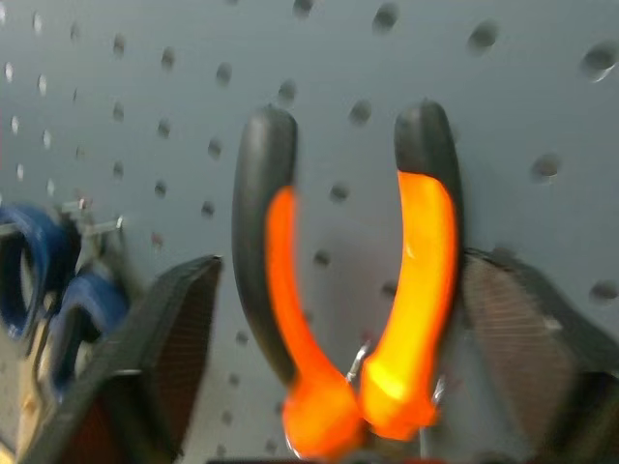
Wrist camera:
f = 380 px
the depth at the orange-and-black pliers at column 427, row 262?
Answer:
About 100 millimetres.
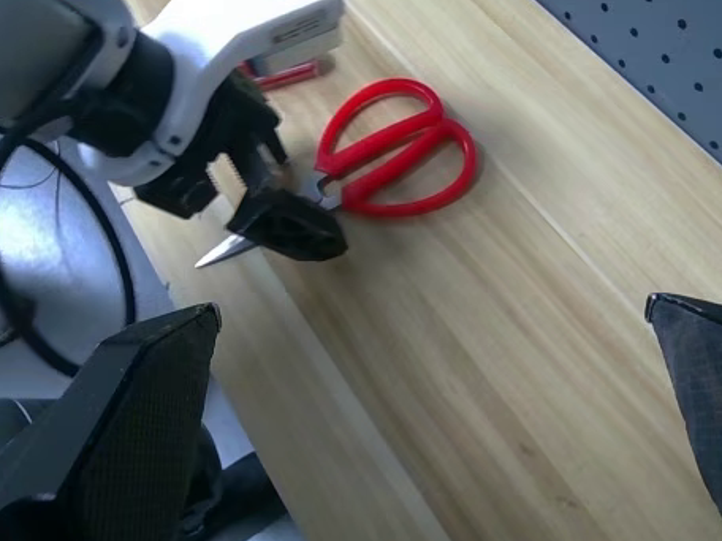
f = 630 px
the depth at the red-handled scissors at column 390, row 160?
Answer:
About 346 millimetres.
